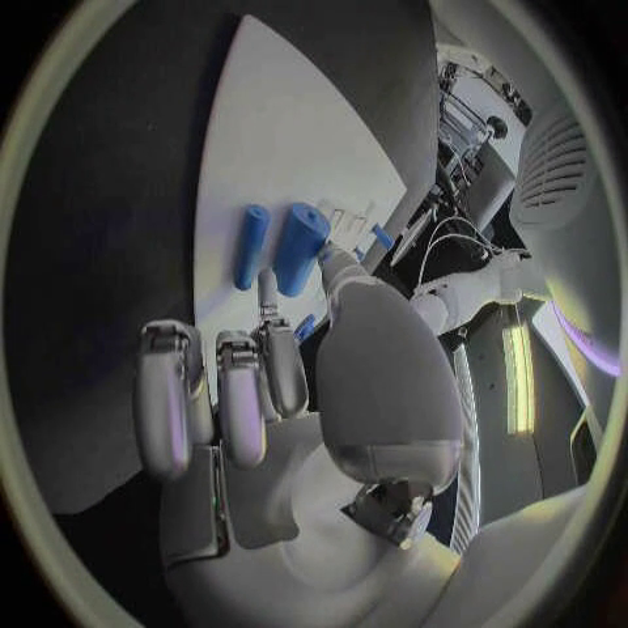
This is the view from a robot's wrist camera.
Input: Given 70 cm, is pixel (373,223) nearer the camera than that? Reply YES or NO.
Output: YES
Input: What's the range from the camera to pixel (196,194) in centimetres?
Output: 7.2 cm
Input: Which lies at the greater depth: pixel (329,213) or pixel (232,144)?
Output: pixel (329,213)
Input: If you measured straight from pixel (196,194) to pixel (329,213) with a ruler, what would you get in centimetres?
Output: 11.1 cm
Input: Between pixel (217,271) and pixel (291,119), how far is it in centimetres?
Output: 9.3 cm
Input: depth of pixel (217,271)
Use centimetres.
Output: 11.4 cm
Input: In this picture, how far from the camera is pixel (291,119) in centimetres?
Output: 7.8 cm
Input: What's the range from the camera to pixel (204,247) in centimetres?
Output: 9.4 cm
